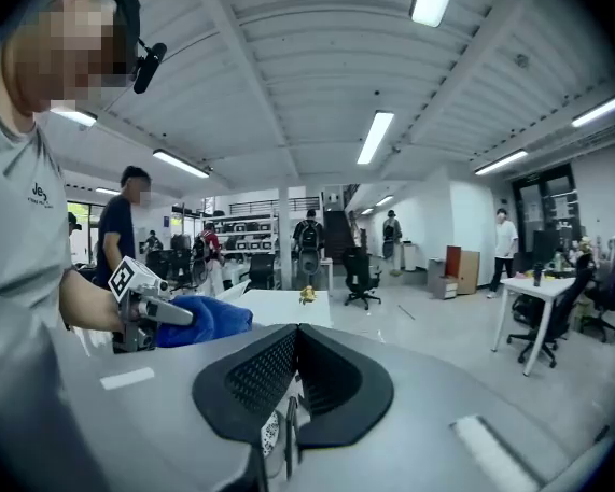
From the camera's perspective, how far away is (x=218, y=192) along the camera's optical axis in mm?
4086

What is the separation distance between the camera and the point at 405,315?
85.87 inches

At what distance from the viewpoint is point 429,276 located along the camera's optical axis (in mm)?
3120

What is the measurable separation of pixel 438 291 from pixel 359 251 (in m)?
1.95

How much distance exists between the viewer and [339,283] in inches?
156.45

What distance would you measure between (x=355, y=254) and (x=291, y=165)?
206.9 cm

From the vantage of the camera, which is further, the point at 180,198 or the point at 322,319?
the point at 180,198

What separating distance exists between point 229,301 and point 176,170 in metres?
3.59

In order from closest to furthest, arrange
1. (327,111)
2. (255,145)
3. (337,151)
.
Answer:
(327,111)
(255,145)
(337,151)

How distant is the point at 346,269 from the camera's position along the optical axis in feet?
9.07

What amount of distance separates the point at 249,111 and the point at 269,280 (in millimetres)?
2523

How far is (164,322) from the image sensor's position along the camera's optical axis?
0.18 meters

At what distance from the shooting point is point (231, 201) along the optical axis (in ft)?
18.32

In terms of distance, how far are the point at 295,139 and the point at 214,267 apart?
2.51m

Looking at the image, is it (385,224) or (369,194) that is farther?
(369,194)

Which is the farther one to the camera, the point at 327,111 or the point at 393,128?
the point at 393,128

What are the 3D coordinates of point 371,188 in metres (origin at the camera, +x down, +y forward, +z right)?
(-1.734, 4.655, 1.943)

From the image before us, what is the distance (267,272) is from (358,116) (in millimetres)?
2785

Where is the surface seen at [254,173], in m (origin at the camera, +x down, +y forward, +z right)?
(-1.730, 3.585, -1.253)

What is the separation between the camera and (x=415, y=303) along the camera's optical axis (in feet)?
8.46

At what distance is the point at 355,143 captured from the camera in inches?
95.56

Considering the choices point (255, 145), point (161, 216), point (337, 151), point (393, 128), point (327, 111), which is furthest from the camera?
point (161, 216)

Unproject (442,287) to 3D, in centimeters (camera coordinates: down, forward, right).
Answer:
(80.6, 259.4, 259.1)
